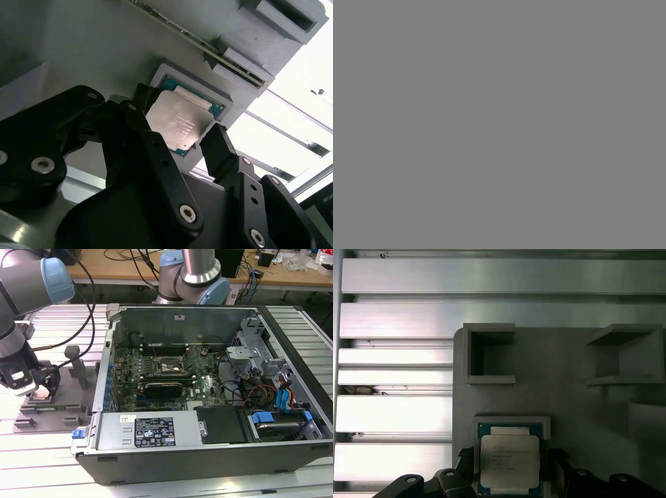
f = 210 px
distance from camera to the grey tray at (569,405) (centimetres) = 16.4
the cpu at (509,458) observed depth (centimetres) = 14.8
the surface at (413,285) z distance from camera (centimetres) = 17.6
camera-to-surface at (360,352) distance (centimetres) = 17.4
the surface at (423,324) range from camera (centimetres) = 17.4
